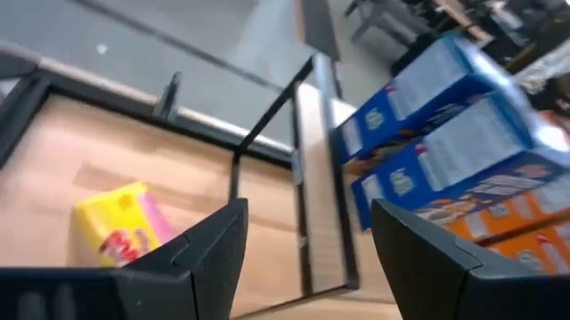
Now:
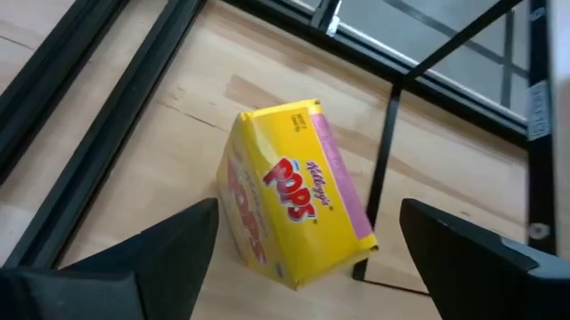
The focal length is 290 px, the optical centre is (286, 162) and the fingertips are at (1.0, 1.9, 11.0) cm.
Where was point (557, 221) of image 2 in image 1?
[309, 234]
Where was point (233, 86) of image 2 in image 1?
[82, 174]
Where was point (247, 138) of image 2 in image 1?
[82, 221]
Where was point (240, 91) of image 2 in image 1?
[89, 178]
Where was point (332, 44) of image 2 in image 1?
[174, 127]
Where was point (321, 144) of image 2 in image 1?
[145, 214]
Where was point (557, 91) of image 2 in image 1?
[306, 153]
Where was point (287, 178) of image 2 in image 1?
[118, 244]
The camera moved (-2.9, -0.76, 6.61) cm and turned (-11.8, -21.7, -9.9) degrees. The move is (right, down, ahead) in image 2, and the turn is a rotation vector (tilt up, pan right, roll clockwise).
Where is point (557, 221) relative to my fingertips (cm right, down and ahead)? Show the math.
Match in image 1: (309, 234)
Lens distortion: small
Without the rotation = (309, 234) rotated by (11.8, 21.7, 9.9) degrees = (417, 190)
Disparity in x = 417 - 557 = -140 px
Pixels from centre = 417 - 286 = 131 px
Depth = (focal length * move right - pixels from centre * move ahead) / disparity = (290 * (-2.9) - 131 * 6.61) / (-140) = (-841 - 865.91) / (-140) = -1706.91 / (-140) = 12.2 cm
Right of the camera = (x - centre x) * depth / focal length = (557 - 286) * 12.2 / 290 = 11.4 cm
Down from the camera = (y - centre y) * depth / focal length = (221 - 162) * 12.2 / 290 = 2.5 cm
From the fingertips = (right, down, depth) - fingertips = (11.4, 2.5, 12.2) - (1.0, 1.9, 11.0) = (10.4, 0.6, 1.2) cm
Would the fingertips close on that exact spot? no
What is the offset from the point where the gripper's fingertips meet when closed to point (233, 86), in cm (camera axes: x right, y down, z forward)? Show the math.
Match in image 1: (82, 174)
Lens distortion: small, but the point shifts too little to triangulate reliably
Estimated depth ~ 25.5 cm
Right of the camera = (x - centre x) * depth / focal length = (233 - 286) * 25.5 / 290 = -4.7 cm
Down from the camera = (y - centre y) * depth / focal length = (86 - 162) * 25.5 / 290 = -6.7 cm
From the fingertips = (right, down, depth) - fingertips = (-4.7, -6.7, 25.5) - (1.0, 1.9, 11.0) = (-5.7, -8.6, 14.5) cm
Would the fingertips close on that exact spot? no
